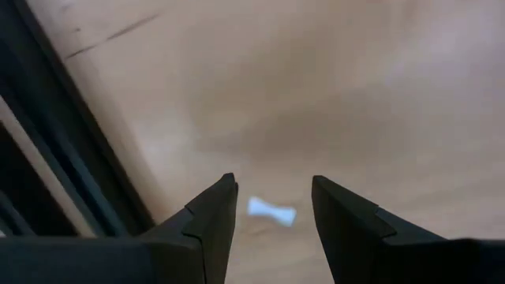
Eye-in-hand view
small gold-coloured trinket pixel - small gold-coloured trinket not found
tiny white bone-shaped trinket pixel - <272, 211>
